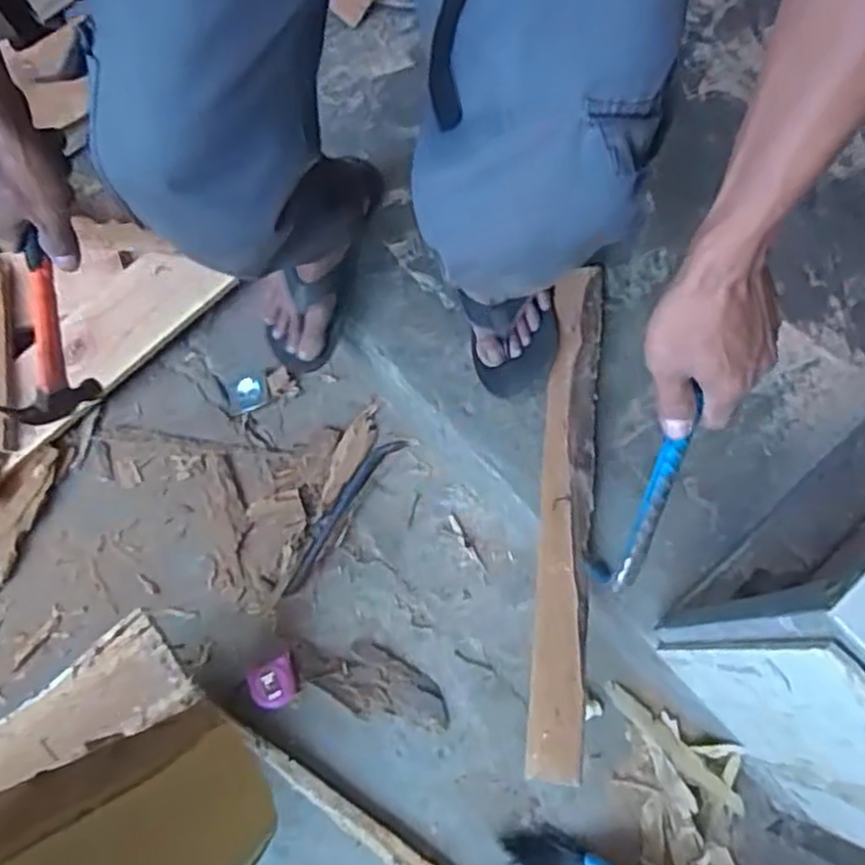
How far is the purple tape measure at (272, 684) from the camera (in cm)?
95.1
